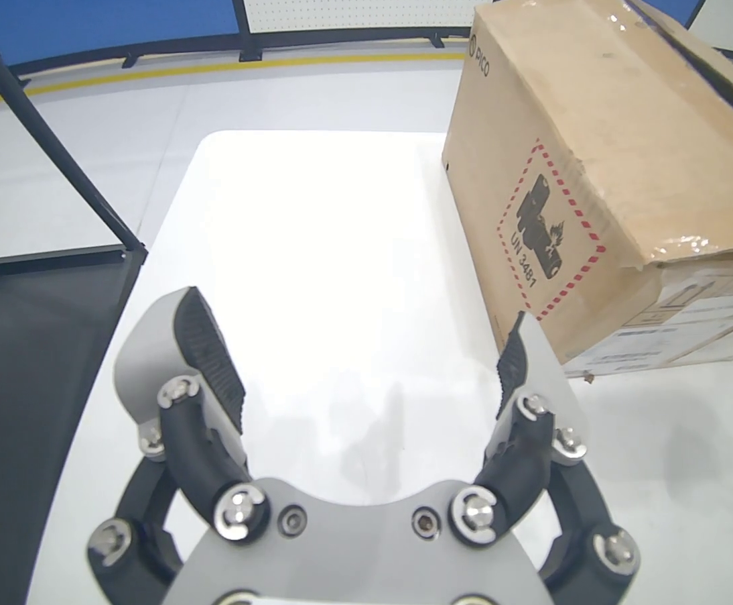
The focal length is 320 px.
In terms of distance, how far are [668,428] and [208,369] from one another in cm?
34.3

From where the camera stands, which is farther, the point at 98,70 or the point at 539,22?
the point at 98,70

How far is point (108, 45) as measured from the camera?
167.4cm

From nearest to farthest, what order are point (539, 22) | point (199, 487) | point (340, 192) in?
point (199, 487) < point (539, 22) < point (340, 192)

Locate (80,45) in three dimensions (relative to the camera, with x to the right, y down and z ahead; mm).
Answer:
(-1662, -1483, 1642)

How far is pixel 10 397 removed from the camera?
428 mm

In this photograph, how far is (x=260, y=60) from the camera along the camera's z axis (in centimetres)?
183.6

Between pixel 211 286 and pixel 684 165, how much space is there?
0.361m

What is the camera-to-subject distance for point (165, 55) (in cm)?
183.9

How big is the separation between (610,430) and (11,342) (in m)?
0.807

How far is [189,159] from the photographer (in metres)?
1.353

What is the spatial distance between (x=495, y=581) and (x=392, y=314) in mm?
251

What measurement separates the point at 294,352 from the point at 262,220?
16.8cm

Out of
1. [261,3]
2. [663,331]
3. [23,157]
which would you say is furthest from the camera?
[261,3]

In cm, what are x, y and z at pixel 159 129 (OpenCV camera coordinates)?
(-100.5, -83.6, 146.4)

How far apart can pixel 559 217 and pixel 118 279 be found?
66.6 centimetres

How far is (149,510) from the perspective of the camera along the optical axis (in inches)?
2.77

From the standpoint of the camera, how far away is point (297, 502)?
0.198ft

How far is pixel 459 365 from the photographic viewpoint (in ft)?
0.905

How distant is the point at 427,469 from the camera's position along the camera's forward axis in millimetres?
235

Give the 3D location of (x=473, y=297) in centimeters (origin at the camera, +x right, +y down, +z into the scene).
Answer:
(10.3, -0.5, 31.1)

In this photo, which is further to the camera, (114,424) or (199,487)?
(114,424)

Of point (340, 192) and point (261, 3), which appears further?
point (261, 3)
